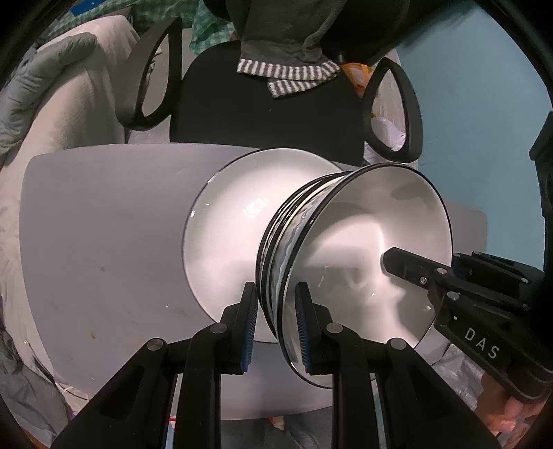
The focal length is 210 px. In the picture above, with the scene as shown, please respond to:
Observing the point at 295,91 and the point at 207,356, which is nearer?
the point at 207,356

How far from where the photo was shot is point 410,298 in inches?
5.24

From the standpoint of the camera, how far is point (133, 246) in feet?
0.646

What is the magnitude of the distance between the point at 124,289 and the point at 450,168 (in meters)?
0.836

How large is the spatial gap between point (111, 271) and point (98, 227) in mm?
54

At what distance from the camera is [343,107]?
18.57 inches

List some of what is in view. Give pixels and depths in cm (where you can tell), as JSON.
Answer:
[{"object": "striped grey garment", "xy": [287, 74], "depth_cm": 41.1}, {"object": "large white plate", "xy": [228, 221]}, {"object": "black office chair", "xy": [263, 114], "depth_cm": 43.3}]

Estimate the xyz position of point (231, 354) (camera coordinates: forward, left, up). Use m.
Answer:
(0.070, 0.017, -0.045)

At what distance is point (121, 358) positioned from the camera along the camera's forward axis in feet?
0.654

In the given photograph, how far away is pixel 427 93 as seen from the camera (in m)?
0.495

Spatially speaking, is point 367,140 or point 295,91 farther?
point 367,140

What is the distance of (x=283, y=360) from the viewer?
0.841 feet

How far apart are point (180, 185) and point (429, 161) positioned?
76.4 cm

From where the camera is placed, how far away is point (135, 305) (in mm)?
202

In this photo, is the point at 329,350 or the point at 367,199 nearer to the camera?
the point at 329,350

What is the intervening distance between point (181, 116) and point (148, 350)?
0.472 m

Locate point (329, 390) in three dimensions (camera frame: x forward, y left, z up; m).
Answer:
(0.286, -0.094, -0.274)

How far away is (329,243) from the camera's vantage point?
14.1 centimetres
